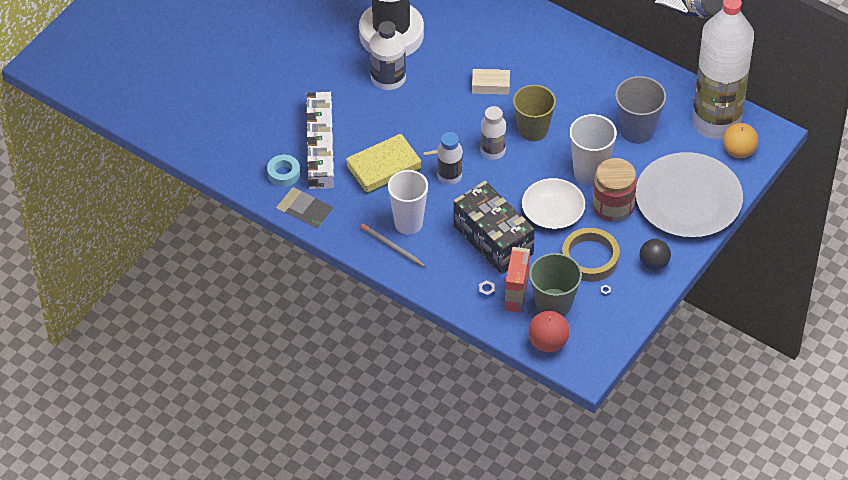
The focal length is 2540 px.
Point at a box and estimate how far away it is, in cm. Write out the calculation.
Pixel: (491, 225)
Endpoints: (474, 246), (512, 208)
Apparent size = sqrt((512 - 474)^2 + (246 - 208)^2) = 54 px
Real size ≈ 9.5 cm
Distance from the camera = focal length * real size / apparent size = 2540 * 9.5 / 54 = 446.9 cm
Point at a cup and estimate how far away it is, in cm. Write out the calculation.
Pixel: (590, 145)
Endpoints: (593, 114), (593, 185)
Apparent size = 185 - 114 = 71 px
Real size ≈ 12.6 cm
Distance from the camera = focal length * real size / apparent size = 2540 * 12.6 / 71 = 450.8 cm
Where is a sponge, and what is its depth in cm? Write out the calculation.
Pixel: (382, 163)
Endpoints: (354, 177), (413, 150)
Apparent size = sqrt((413 - 354)^2 + (177 - 150)^2) = 65 px
Real size ≈ 11.7 cm
Distance from the camera = focal length * real size / apparent size = 2540 * 11.7 / 65 = 457.2 cm
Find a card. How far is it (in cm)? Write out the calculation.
Pixel: (305, 207)
Endpoints: (284, 197), (325, 218)
Apparent size = sqrt((325 - 284)^2 + (218 - 197)^2) = 46 px
Real size ≈ 8.3 cm
Distance from the camera = focal length * real size / apparent size = 2540 * 8.3 / 46 = 458.3 cm
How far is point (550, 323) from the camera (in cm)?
417.8
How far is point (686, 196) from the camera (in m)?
4.41
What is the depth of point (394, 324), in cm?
531.9
